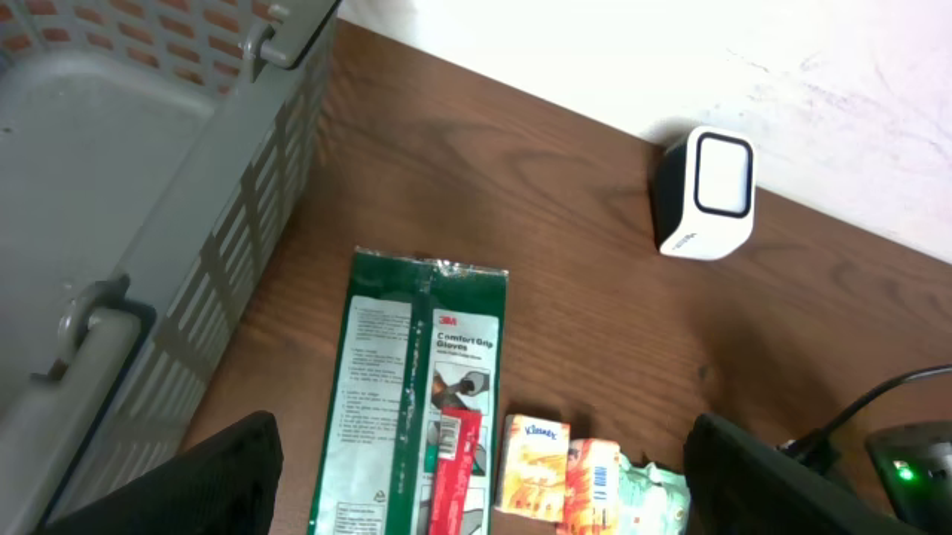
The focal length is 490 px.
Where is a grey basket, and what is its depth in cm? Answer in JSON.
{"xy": [164, 89], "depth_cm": 41.0}
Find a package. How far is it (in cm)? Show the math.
Location: (424, 306)
Opposite edges: (333, 391), (496, 403)
Span in pixels = sqrt((496 - 333)**2 + (403 - 391)**2) = 163 px
Real span ~ 13.3 cm
Depth = focal length * real span / span in pixels = 490 * 13.3 / 163 = 40.0 cm
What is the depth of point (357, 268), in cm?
42.5
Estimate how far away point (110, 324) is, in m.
0.15
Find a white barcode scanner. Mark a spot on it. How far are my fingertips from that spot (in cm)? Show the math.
Where the fingertips would meet: pixel (474, 439), depth ~ 9.5 cm
White barcode scanner: pixel (702, 185), depth ~ 48.9 cm
Forward = object depth - fingertip depth = 48.9 - 9.5 = 39.4 cm
Right of the fingertips ~ 22.8 cm
Down from the fingertips ~ -11.9 cm
Distance = sqrt(forward**2 + right**2 + down**2) = sqrt(39.4**2 + 22.8**2 + (-11.9)**2) = 47.1 cm
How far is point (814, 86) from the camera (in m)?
0.48
